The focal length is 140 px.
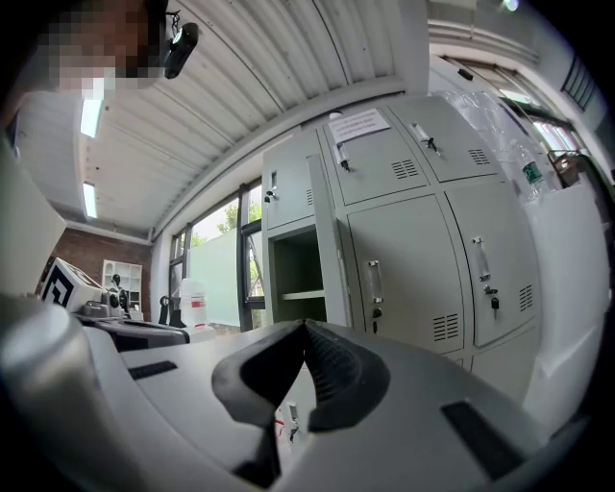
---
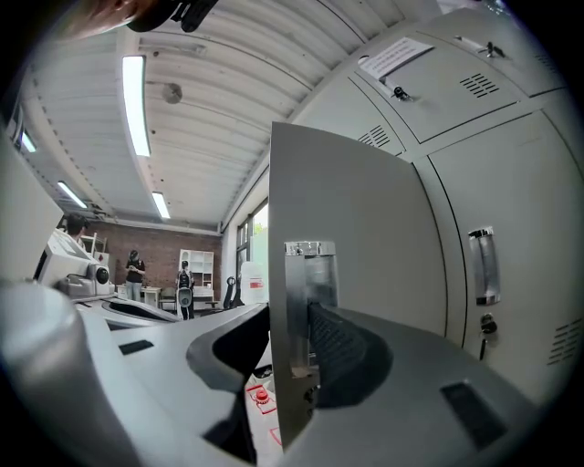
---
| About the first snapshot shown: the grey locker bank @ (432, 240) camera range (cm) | 29.7 |
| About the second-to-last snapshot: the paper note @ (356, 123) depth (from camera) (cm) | 45.4 |
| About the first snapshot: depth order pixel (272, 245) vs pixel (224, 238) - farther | pixel (224, 238) |
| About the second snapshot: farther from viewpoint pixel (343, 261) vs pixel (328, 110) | pixel (328, 110) |
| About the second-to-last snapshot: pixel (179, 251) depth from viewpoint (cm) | 254.1 |
